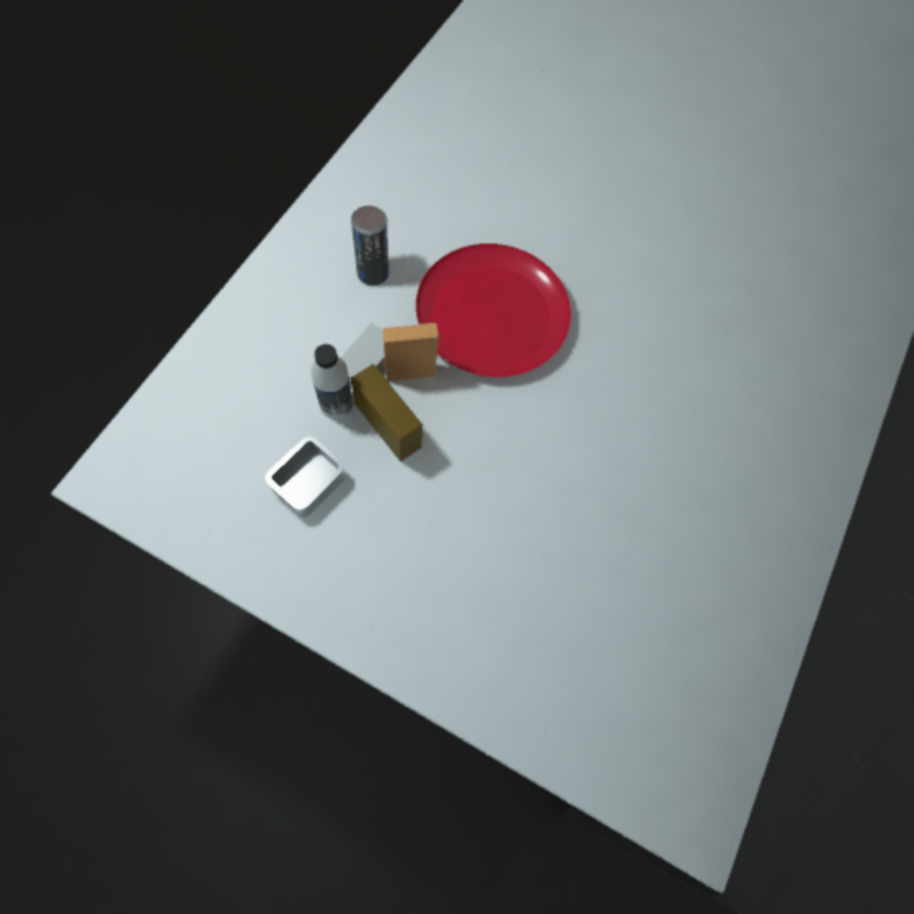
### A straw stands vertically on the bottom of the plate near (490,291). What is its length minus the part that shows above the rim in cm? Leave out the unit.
2.1

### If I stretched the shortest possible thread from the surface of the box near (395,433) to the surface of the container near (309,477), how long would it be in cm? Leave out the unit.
7.4

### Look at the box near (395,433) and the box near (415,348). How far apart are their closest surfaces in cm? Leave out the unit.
2.2

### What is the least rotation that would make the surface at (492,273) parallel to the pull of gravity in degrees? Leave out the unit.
88

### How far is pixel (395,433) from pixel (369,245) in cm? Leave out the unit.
29.7

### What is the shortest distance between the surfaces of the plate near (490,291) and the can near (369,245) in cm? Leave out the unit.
5.7

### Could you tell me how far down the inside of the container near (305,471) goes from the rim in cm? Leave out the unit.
3.3

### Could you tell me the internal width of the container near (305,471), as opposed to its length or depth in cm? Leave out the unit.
6.2

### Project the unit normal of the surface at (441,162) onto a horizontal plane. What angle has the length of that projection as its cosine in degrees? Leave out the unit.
90

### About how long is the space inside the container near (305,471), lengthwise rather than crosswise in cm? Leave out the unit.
7.9

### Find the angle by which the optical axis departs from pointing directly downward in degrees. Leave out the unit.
22

